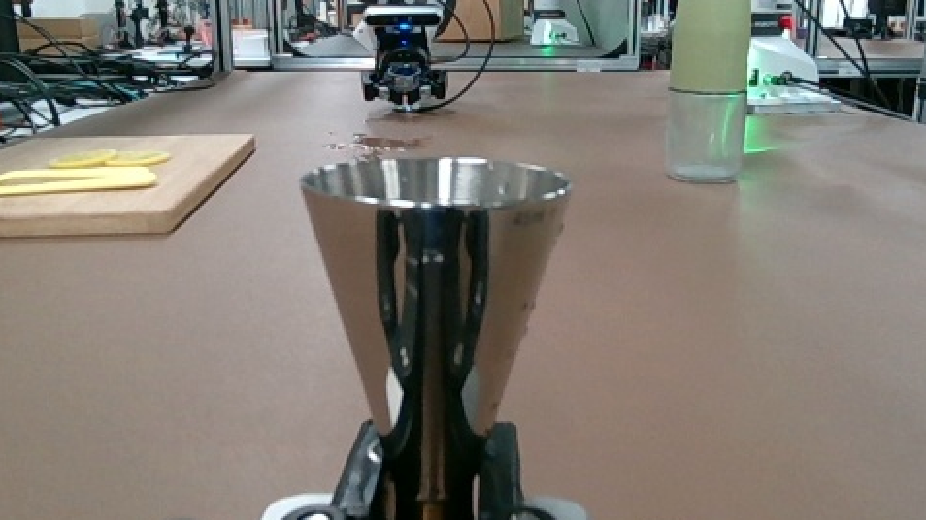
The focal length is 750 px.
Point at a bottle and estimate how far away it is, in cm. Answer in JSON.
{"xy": [713, 18], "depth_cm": 67.0}
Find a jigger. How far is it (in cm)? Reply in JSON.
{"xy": [435, 243], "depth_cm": 10.6}
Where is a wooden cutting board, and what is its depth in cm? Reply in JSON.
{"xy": [198, 165], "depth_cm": 67.7}
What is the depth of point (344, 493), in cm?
13.1
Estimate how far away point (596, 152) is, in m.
0.84
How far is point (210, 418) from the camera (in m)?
0.29
